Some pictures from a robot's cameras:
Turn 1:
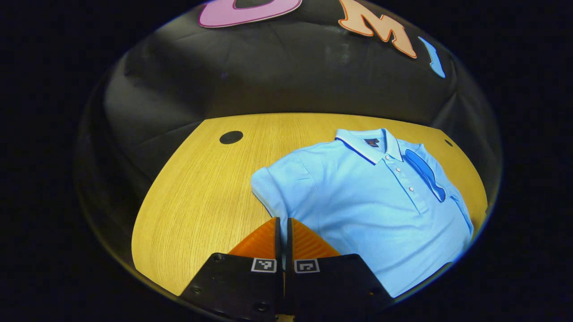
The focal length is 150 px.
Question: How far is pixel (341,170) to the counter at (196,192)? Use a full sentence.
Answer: Pixel (341,170) and the counter at (196,192) sit about 22.2 cm from each other.

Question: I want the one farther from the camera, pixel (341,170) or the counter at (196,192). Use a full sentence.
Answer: Given pixel (341,170) and the counter at (196,192), the farther one from the lens is pixel (341,170).

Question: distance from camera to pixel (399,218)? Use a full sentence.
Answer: From the lens, pixel (399,218) is about 13.5 cm away.

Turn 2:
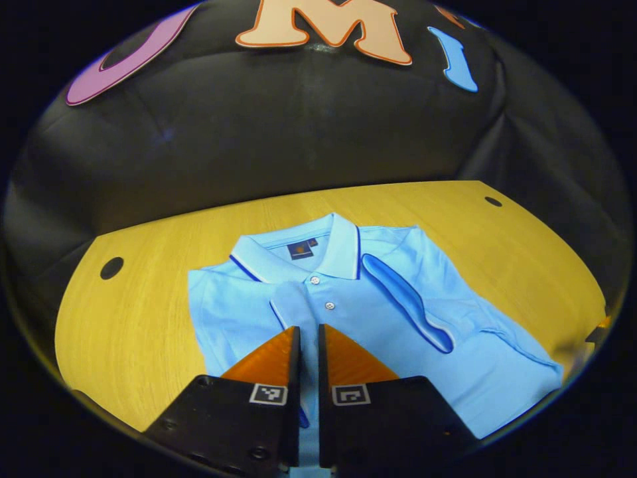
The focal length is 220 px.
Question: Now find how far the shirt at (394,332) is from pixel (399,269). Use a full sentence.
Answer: Between pixel (399,269) and the shirt at (394,332), the distance is 8.3 cm.

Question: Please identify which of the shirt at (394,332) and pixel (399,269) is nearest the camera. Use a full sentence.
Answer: Of the shirt at (394,332) and pixel (399,269), the one in front from the camera's view is the shirt at (394,332).

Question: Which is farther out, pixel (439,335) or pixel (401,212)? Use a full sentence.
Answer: In this photo, of pixel (439,335) and pixel (401,212), the more distant one is pixel (401,212).

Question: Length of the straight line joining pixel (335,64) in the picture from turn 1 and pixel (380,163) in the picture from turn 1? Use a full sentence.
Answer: Going straight from pixel (335,64) in the picture from turn 1 to pixel (380,163) in the picture from turn 1 covers 29.9 cm.

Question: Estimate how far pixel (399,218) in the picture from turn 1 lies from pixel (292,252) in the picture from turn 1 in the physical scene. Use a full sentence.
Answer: Going straight from pixel (292,252) in the picture from turn 1 to pixel (399,218) in the picture from turn 1 covers 15.8 cm.

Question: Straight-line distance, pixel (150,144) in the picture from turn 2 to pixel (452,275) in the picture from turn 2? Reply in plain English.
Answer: Straight-line distance, pixel (150,144) in the picture from turn 2 to pixel (452,275) in the picture from turn 2: 47.5 cm.

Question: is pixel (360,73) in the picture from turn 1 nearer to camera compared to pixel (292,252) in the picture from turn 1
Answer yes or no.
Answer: no

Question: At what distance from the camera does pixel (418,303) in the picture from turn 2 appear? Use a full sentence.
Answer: Measured from the camera, pixel (418,303) in the picture from turn 2 is 17.6 cm away.

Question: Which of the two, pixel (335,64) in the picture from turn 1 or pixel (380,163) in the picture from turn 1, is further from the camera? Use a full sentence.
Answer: Comparing pixel (380,163) in the picture from turn 1 and pixel (335,64) in the picture from turn 1, the more distant object is pixel (335,64) in the picture from turn 1.

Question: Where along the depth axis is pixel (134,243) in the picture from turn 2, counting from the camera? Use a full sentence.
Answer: The depth of pixel (134,243) in the picture from turn 2 is 26.6 cm.

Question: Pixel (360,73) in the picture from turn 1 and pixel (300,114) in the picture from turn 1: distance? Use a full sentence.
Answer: From pixel (360,73) in the picture from turn 1 to pixel (300,114) in the picture from turn 1 it is 23.1 cm.

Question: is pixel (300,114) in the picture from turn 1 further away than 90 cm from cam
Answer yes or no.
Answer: no

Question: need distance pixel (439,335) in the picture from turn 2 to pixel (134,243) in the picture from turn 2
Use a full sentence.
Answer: The distance of pixel (439,335) in the picture from turn 2 from pixel (134,243) in the picture from turn 2 is about 45.1 cm.

